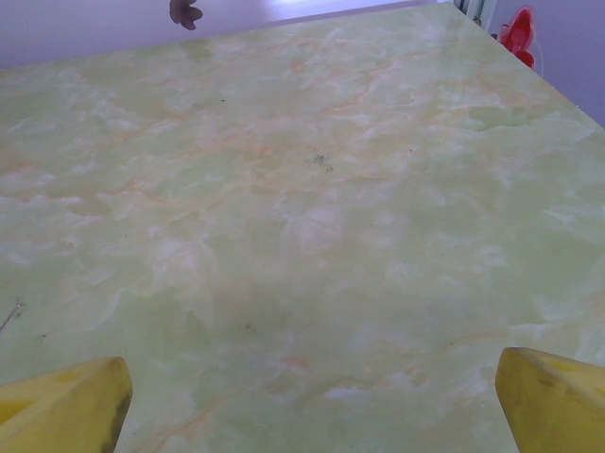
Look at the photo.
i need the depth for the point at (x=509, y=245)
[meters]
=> The depth of the point at (x=509, y=245) is 0.186 m.
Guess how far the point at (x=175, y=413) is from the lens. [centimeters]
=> In camera coordinates, the point at (x=175, y=413) has a depth of 14.6 cm.
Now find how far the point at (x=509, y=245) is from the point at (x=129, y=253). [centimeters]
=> As the crow flies, the point at (x=129, y=253) to the point at (x=509, y=245) is 20.0 cm.
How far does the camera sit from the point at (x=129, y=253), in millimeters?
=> The distance between the lens and the point at (x=129, y=253) is 200 mm.
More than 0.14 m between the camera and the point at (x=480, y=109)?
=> yes
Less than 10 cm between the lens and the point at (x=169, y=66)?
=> no
